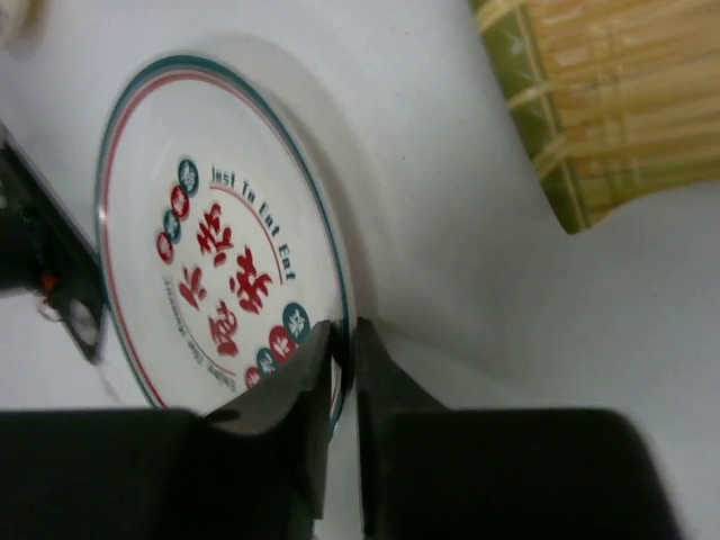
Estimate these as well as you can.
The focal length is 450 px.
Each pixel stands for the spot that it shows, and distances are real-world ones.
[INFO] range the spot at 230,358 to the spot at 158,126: 0.10 metres
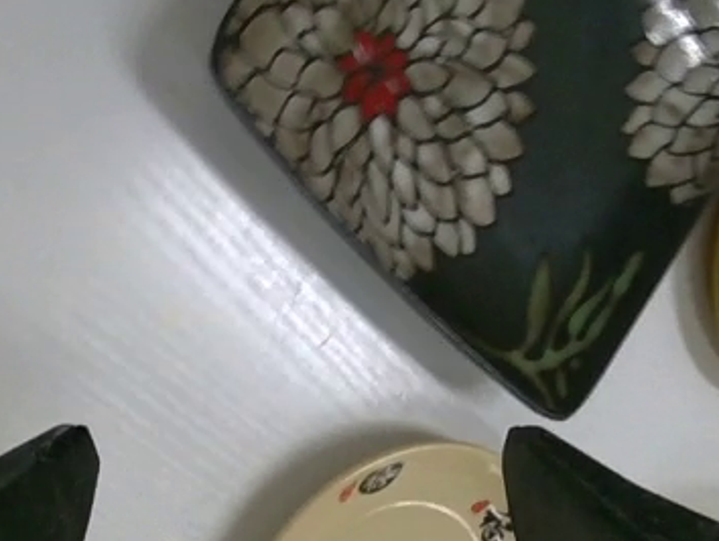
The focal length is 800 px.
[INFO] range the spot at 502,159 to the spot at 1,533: 0.23 metres
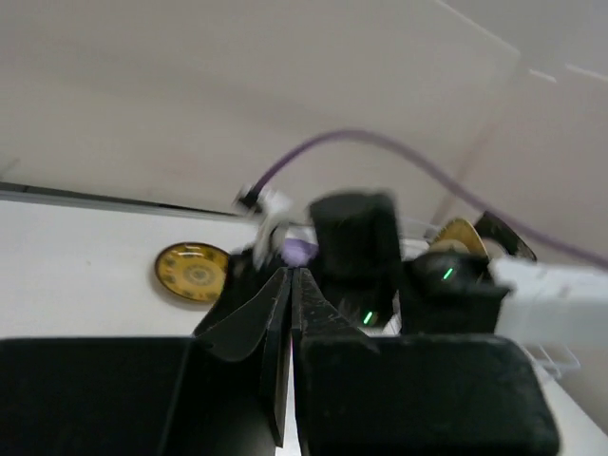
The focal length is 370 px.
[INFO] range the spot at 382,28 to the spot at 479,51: 0.27 metres
